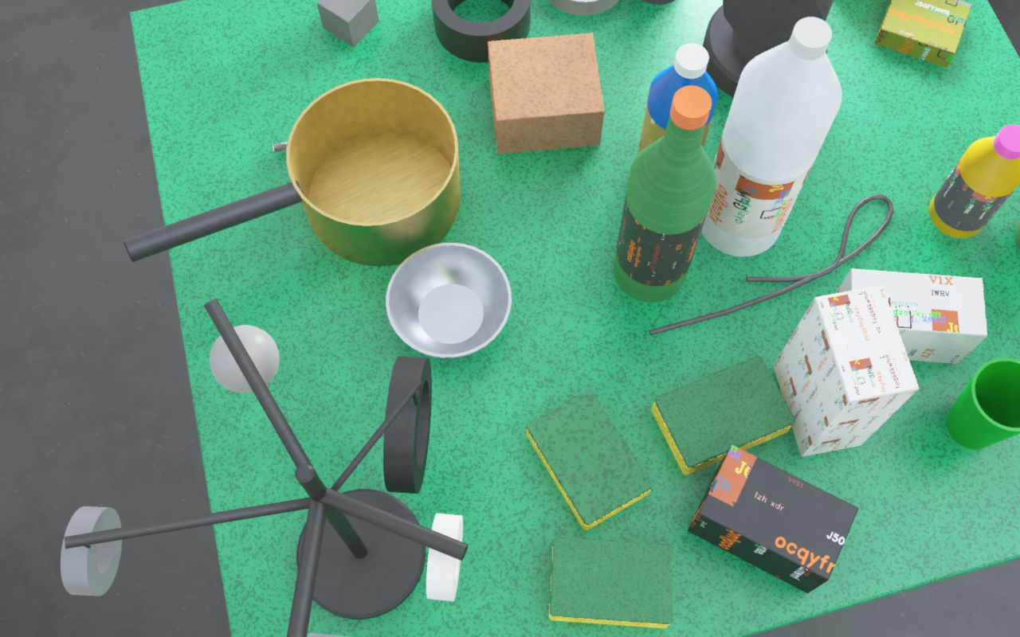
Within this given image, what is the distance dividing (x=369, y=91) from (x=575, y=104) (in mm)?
214

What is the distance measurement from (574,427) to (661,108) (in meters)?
0.315

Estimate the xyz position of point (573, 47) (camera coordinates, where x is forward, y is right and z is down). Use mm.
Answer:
(1150, 67, -289)

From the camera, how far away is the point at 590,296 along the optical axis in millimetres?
1107

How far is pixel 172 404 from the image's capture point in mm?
1900

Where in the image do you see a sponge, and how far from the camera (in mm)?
[722, 414], 1022 mm

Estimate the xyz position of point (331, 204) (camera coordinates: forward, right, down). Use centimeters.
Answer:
(114.8, -19.0, -12.2)

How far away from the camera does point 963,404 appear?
3.251 feet

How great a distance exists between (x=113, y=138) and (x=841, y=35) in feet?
4.773

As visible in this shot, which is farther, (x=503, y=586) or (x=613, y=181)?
(x=613, y=181)

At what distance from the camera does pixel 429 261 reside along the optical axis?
109.7 centimetres

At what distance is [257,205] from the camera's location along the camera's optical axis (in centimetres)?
103.8

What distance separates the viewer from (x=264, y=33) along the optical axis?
4.071 feet

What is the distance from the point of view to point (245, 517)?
78.9 cm

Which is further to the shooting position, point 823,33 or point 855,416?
point 855,416

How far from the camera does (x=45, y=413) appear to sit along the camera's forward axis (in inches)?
74.61

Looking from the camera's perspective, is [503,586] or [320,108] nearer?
[503,586]

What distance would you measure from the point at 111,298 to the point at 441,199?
1.137 m

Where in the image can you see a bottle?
(978, 185)
